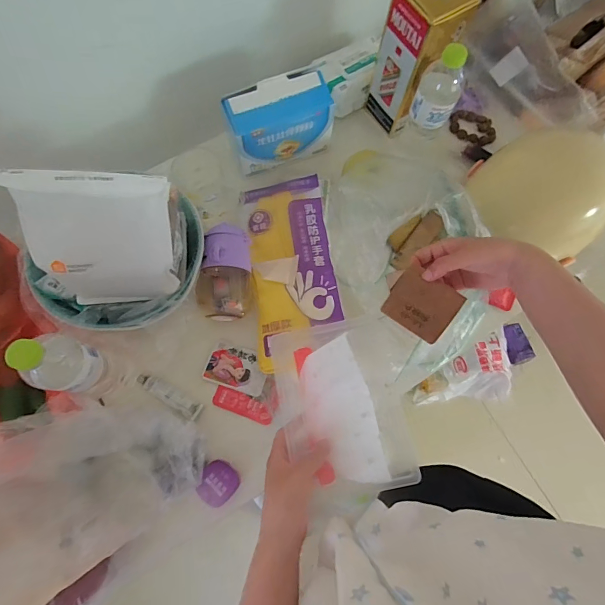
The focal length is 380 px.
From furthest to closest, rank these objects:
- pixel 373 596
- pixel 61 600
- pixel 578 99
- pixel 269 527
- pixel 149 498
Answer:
pixel 578 99 → pixel 149 498 → pixel 61 600 → pixel 269 527 → pixel 373 596

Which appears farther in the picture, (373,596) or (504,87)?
(504,87)

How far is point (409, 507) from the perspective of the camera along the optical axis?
1.398ft

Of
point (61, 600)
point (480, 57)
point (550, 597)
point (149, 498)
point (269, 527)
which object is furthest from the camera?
point (480, 57)

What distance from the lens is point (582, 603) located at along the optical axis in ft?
0.742

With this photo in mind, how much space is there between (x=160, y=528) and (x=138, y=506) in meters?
0.795

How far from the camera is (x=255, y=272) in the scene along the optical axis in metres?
0.625

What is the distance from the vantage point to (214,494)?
55.0 cm

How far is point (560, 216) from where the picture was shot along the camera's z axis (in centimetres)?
63.0

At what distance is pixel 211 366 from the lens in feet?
2.014

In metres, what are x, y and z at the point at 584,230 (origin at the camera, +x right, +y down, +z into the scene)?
(0.441, -0.113, 0.600)

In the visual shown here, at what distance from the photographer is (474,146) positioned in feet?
2.339

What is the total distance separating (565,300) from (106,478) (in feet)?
1.994

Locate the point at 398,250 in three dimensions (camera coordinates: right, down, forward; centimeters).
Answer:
(16.7, -9.1, 66.9)

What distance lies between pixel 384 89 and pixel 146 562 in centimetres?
137.7

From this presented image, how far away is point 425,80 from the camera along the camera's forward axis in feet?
1.857

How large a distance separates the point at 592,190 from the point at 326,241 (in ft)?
1.345

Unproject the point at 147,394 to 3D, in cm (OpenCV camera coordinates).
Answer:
(-24.2, 14.4, 60.1)

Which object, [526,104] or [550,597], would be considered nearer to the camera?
[550,597]

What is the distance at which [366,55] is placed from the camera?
707 millimetres

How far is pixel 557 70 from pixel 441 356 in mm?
541

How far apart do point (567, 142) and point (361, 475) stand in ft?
1.948

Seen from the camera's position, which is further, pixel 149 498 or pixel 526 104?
pixel 526 104
